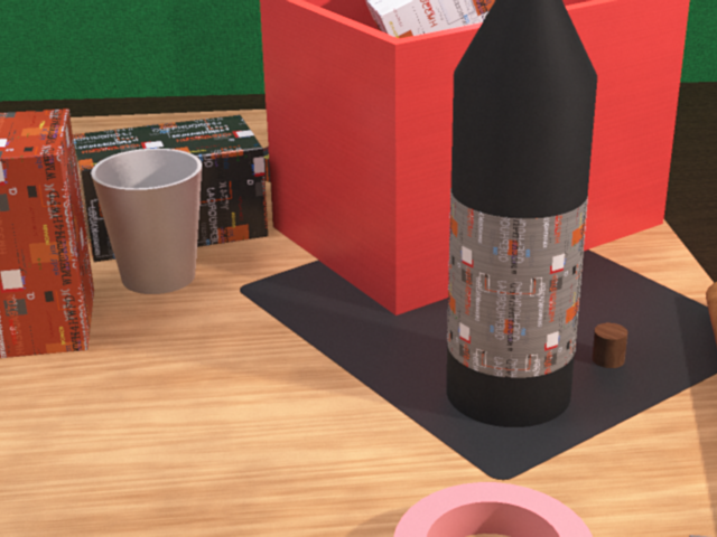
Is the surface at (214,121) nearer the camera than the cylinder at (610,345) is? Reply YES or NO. NO
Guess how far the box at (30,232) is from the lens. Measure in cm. 81.2
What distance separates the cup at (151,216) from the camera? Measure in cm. 89.8
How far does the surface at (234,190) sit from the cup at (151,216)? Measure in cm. 12.2
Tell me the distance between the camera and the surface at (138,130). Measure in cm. 103.7
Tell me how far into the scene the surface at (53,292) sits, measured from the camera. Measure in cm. 83.6
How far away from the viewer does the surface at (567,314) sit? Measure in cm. 73.8
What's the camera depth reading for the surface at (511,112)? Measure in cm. 66.2
